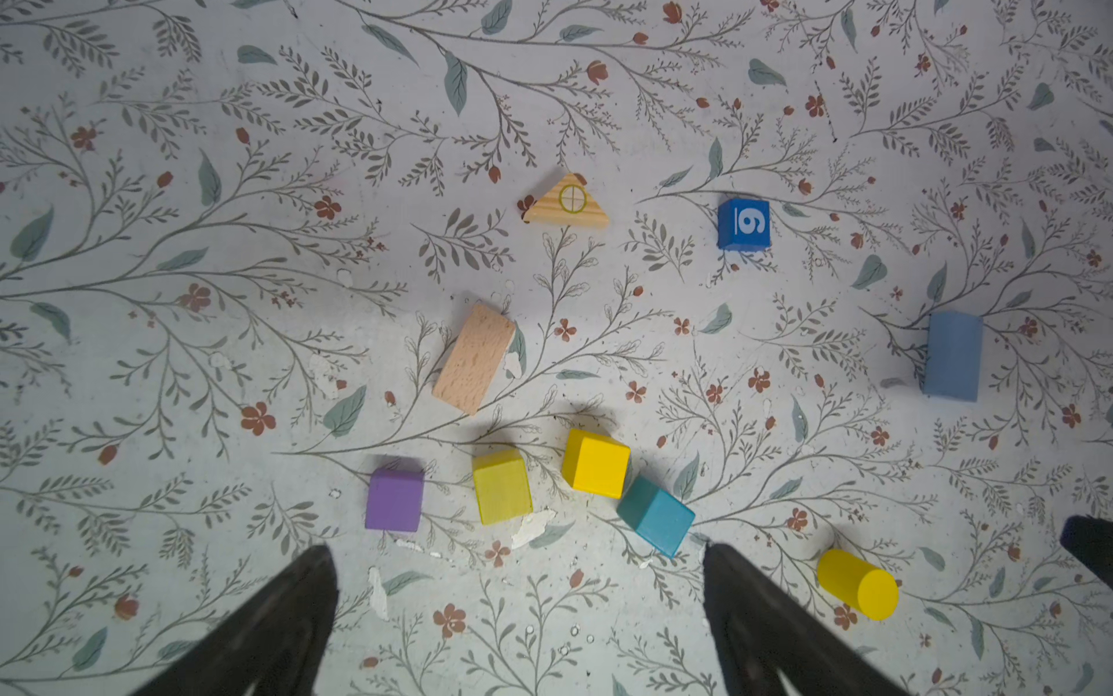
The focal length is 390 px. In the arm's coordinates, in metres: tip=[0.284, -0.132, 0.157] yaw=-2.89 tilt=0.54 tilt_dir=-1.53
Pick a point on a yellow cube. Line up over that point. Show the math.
Yellow cube: pixel (597, 457)
Where the gripper would land: (490, 445)
Error right in the picture ≈ 0.061 m
Error up in the picture ≈ -0.003 m
Picture right, in the arm's axes = (cos(yaw), sin(yaw)) = (cos(-2.89), sin(-2.89)) = (-0.969, -0.249)
Picture up, in the arm's axes = (-sin(yaw), cos(yaw)) = (0.249, -0.969)
Move = error right × picture right + error up × picture up = 0.061 × (-0.969, -0.249) + (-0.003) × (0.249, -0.969) = (-0.060, -0.012) m
New position = tip + move = (0.284, -0.132) + (-0.060, -0.012) = (0.224, -0.144) m
Length of the move = √((-0.060)² + (-0.012)²) = 0.061 m
Lined up to begin with (within 0.02 m)? 0.061 ≥ 0.02, so no
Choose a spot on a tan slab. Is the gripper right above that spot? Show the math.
Tan slab: pixel (484, 339)
Where the gripper would land: (490, 445)
Error right in the picture ≈ -0.004 m
Error up in the picture ≈ 0.063 m
Picture right, in the arm's axes = (cos(yaw), sin(yaw)) = (cos(-2.89), sin(-2.89)) = (-0.969, -0.249)
Picture up, in the arm's axes = (-sin(yaw), cos(yaw)) = (0.249, -0.969)
Move = error right × picture right + error up × picture up = -0.004 × (-0.969, -0.249) + 0.063 × (0.249, -0.969) = (0.020, -0.060) m
New position = tip + move = (0.284, -0.132) + (0.020, -0.060) = (0.304, -0.192) m
Length of the move = √(0.020² + (-0.060)²) = 0.063 m
Lined up (within 0.02 m)? 0.063 ≥ 0.02, so no
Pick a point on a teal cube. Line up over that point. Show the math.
Teal cube: pixel (651, 511)
Where the gripper would land: (490, 445)
Error right in the picture ≈ 0.094 m
Error up in the picture ≈ -0.035 m
Picture right, in the arm's axes = (cos(yaw), sin(yaw)) = (cos(-2.89), sin(-2.89)) = (-0.969, -0.249)
Picture up, in the arm's axes = (-sin(yaw), cos(yaw)) = (0.249, -0.969)
Move = error right × picture right + error up × picture up = 0.094 × (-0.969, -0.249) + (-0.035) × (0.249, -0.969) = (-0.100, 0.011) m
New position = tip + move = (0.284, -0.132) + (-0.100, 0.011) = (0.184, -0.121) m
Length of the move = √((-0.100)² + 0.011²) = 0.101 m
Lined up to begin with (within 0.02 m)? 0.101 ≥ 0.02, so no
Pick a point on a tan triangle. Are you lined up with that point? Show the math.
Tan triangle: pixel (577, 211)
Where the gripper would land: (490, 445)
Error right in the picture ≈ 0.056 m
Error up in the picture ≈ 0.141 m
Picture right, in the arm's axes = (cos(yaw), sin(yaw)) = (cos(-2.89), sin(-2.89)) = (-0.969, -0.249)
Picture up, in the arm's axes = (-sin(yaw), cos(yaw)) = (0.249, -0.969)
Move = error right × picture right + error up × picture up = 0.056 × (-0.969, -0.249) + 0.141 × (0.249, -0.969) = (-0.019, -0.151) m
New position = tip + move = (0.284, -0.132) + (-0.019, -0.151) = (0.265, -0.283) m
Length of the move = √((-0.019)² + (-0.151)²) = 0.152 m
Lined up (within 0.02 m)? 0.152 ≥ 0.02, so no
